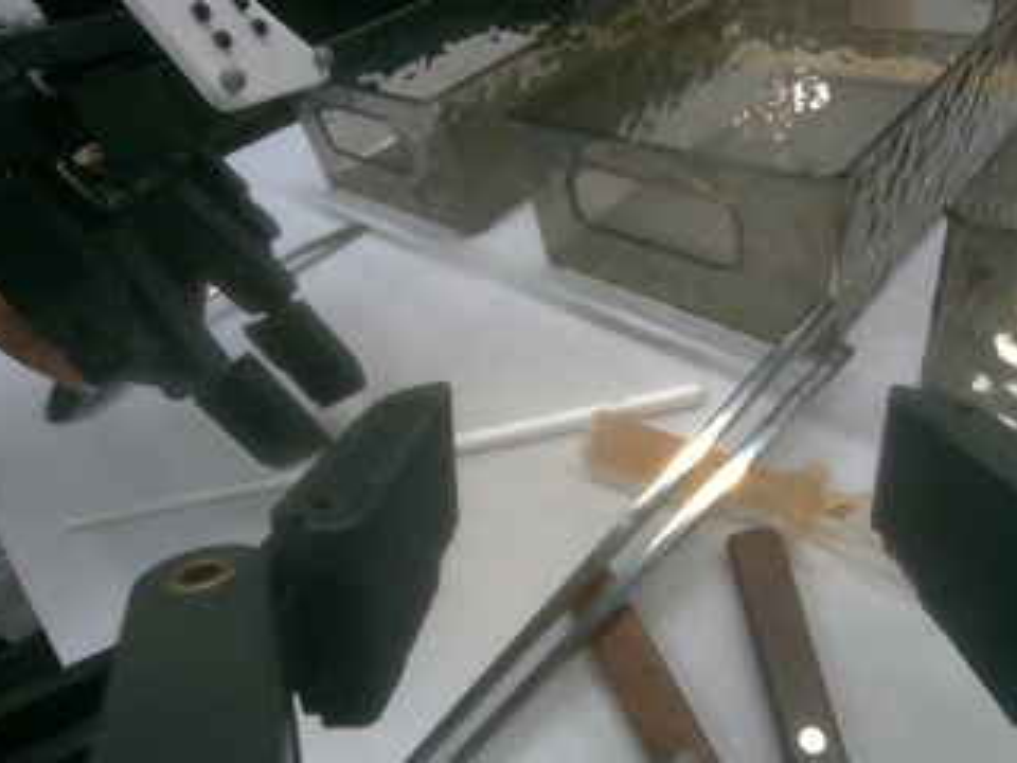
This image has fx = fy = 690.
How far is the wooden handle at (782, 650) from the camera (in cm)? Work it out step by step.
Real size ≈ 1.4 cm
Edge pixels: (759, 657), (811, 642)
Size in pixels = √((811 − 759)² + (657 − 642)²) = 54 px
Depth = focal length × real size / size in pixels = 690 × 1.4 / 54 = 17.9 cm
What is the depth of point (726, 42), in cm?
39.9
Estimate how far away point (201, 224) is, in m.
0.225
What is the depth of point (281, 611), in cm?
6.5
